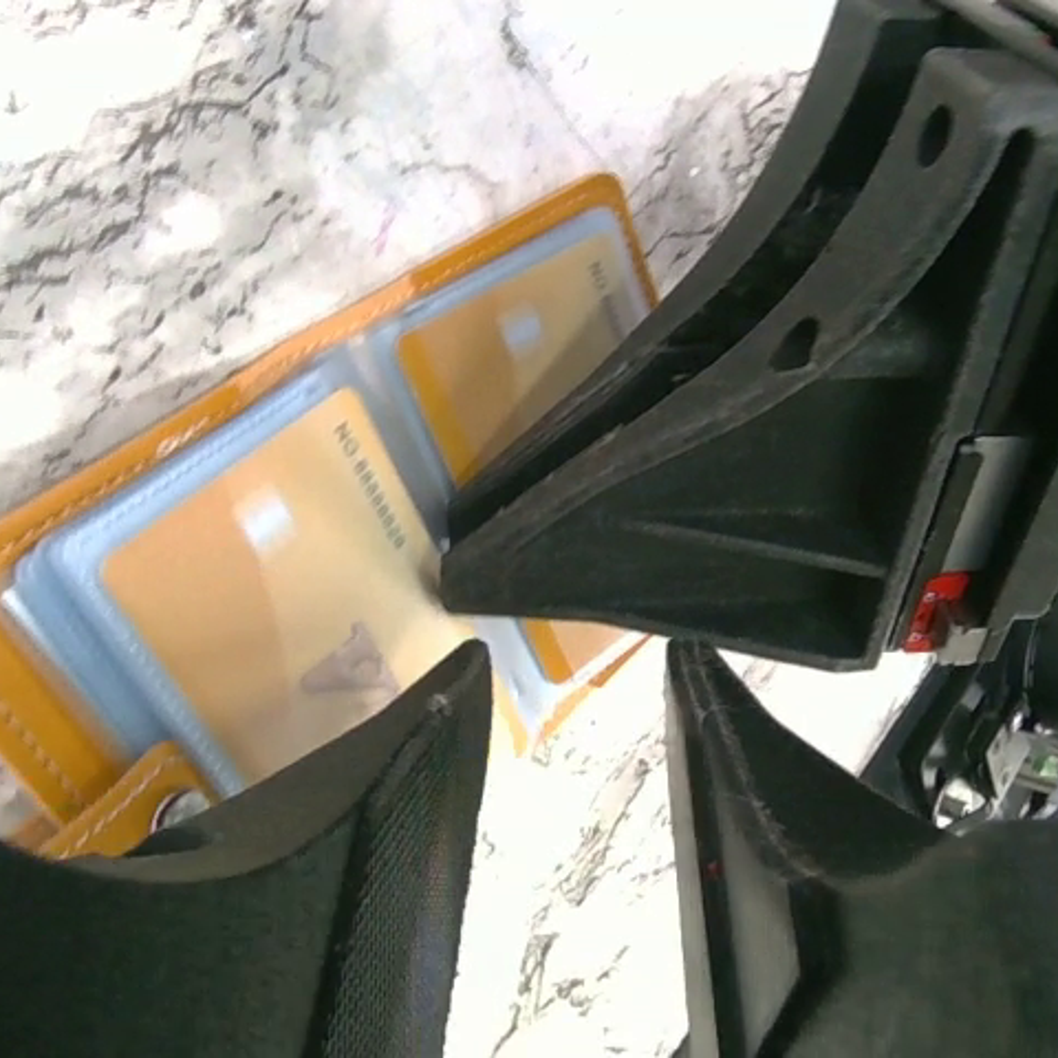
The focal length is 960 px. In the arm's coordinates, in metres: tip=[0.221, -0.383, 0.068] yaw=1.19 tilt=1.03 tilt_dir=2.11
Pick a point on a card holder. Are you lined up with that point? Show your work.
Card holder: at (73, 721)
Spot straight below the gripper: (385, 611)
Error right in the picture: about -0.058 m
Error up in the picture: about -0.007 m
Picture right, in the arm's axes = (cos(yaw), sin(yaw)) = (cos(1.19), sin(1.19)) = (0.372, 0.928)
Picture up, in the arm's axes = (-sin(yaw), cos(yaw)) = (-0.928, 0.372)
Move = error right * picture right + error up * picture up = -0.058 * (0.372, 0.928) + (-0.007) * (-0.928, 0.372) = (-0.015, -0.056) m
New position = tip + move = (0.221, -0.383) + (-0.015, -0.056) = (0.206, -0.439) m
Length of the move = sqrt((-0.015)^2 + (-0.056)^2) = 0.058 m
Lined up (within 0.02 m)? 0.058 >= 0.02, so no
